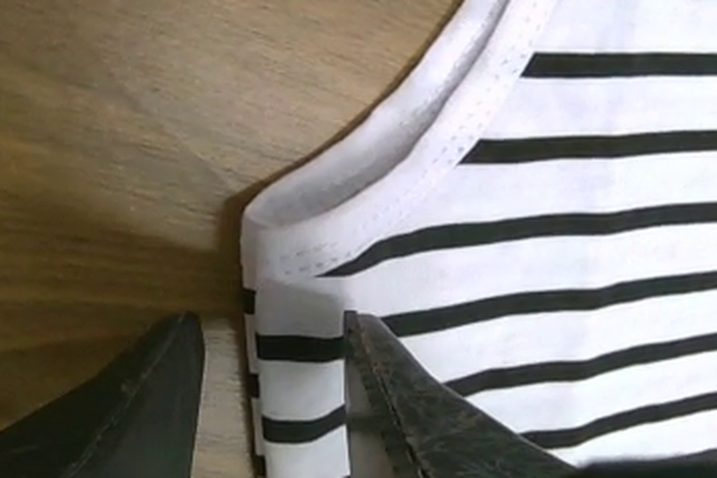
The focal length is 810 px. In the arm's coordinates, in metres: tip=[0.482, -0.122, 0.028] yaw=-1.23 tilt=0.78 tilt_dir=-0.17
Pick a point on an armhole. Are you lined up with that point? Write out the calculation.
Armhole: pixel (334, 205)
Where the gripper would land if lowered vertically: (262, 321)
Gap right in the image: about 0.016 m
Gap up in the image: about 0.020 m
Image right, in the arm's axes = (cos(yaw), sin(yaw)) = (cos(-1.23), sin(-1.23)) = (0.334, -0.942)
Image up, in the arm's axes = (-sin(yaw), cos(yaw)) = (0.942, 0.334)
Move = gap right * image right + gap up * image up = 0.016 * (0.334, -0.942) + 0.020 * (0.942, 0.334) = (0.024, -0.008) m
New position = tip + move = (0.482, -0.122) + (0.024, -0.008) = (0.506, -0.130) m
Length of the move = sqrt(0.024^2 + (-0.008)^2) = 0.025 m
Lined up (within 0.02 m)? 0.025 >= 0.02, so no
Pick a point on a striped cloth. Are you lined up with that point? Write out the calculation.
Striped cloth: pixel (649, 207)
Where the gripper would land if lowered vertically: (262, 321)
Gap right in the image: about 0.102 m
Gap up in the image: about 0.012 m
Image right, in the arm's axes = (cos(yaw), sin(yaw)) = (cos(-1.23), sin(-1.23)) = (0.334, -0.942)
Image up, in the arm's axes = (-sin(yaw), cos(yaw)) = (0.942, 0.334)
Move = gap right * image right + gap up * image up = 0.102 * (0.334, -0.942) + 0.012 * (0.942, 0.334) = (0.045, -0.092) m
New position = tip + move = (0.482, -0.122) + (0.045, -0.092) = (0.527, -0.214) m
Length of the move = sqrt(0.045^2 + (-0.092)^2) = 0.102 m
Lined up (within 0.02 m)? 0.102 >= 0.02, so no
